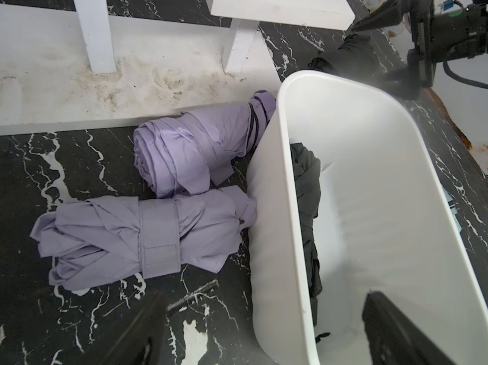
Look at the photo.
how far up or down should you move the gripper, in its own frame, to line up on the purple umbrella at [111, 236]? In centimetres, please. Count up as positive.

-4.3

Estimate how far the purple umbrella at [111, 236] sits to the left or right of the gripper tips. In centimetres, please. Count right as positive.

-11.6

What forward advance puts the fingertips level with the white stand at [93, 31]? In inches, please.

8.1

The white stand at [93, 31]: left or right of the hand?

left

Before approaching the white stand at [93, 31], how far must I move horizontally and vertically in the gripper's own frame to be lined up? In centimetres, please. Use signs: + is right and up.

[-16.5, 8.7]

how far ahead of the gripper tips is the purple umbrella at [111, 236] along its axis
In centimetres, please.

8.2

